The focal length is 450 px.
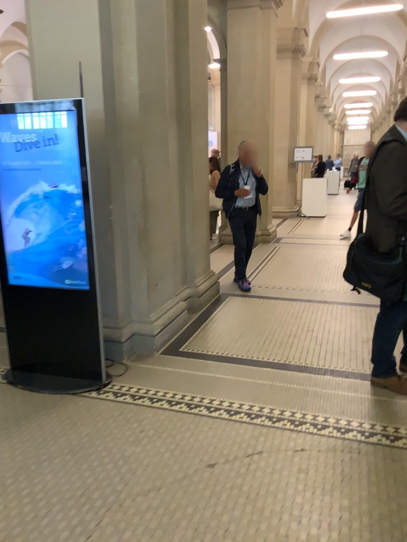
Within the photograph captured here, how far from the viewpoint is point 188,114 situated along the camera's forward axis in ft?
14.0

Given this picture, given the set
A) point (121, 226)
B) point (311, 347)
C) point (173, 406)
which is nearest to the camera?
point (173, 406)

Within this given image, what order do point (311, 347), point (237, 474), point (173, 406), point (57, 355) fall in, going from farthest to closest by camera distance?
point (311, 347), point (57, 355), point (173, 406), point (237, 474)

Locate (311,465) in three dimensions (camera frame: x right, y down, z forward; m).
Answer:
(0.52, 0.96, 2.20)

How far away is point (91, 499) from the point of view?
6.54ft

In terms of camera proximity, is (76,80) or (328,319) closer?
(76,80)

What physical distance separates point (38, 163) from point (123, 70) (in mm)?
910

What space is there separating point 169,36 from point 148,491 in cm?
367

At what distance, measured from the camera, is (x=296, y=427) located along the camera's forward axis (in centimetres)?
251

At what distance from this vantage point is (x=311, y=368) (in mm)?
3221

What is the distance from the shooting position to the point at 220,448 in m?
2.34

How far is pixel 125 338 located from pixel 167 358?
1.16 feet

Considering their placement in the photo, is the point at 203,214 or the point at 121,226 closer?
the point at 121,226

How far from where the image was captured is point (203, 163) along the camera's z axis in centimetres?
456

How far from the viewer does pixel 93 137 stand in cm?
316

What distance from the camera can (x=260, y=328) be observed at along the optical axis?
4.04 meters

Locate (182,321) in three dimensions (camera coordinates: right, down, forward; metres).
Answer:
(-0.20, 0.48, 4.08)

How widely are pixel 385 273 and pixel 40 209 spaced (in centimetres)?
216

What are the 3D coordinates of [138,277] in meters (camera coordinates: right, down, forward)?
(-0.51, 0.06, 3.45)

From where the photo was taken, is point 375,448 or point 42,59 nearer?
point 375,448

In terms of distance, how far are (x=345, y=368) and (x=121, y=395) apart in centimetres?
157

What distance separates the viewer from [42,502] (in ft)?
6.50

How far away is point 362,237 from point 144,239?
159cm
